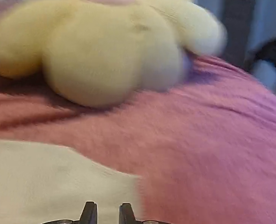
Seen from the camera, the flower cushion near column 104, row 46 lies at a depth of 453 millimeters.
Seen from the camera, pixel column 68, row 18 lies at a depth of 466 millimeters.
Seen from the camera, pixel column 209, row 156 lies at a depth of 335 millimeters.
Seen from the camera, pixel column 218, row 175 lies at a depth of 304 millimeters.
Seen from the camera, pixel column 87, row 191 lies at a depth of 224 millimeters.
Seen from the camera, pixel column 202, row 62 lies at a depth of 829 millimeters.
